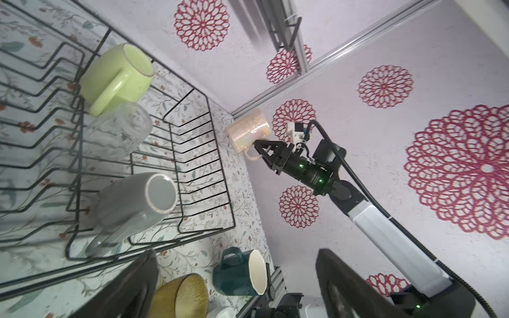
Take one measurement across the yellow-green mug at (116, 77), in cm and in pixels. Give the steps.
Actual span ≈ 11.7 cm
Edge pixels: (81, 94), (150, 62)
Span in pixels = √((150 − 81)² + (94 − 62)²) = 76 px
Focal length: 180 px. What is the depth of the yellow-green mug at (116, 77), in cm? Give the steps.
Distance = focal length × actual span / span in pixels = 180 × 11.7 / 76 = 27.7 cm
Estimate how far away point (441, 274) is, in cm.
32.1
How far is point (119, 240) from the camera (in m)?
0.215
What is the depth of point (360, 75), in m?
0.739
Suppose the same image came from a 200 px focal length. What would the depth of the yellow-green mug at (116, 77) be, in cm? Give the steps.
Distance = focal length × actual span / span in pixels = 200 × 11.7 / 76 = 30.8 cm
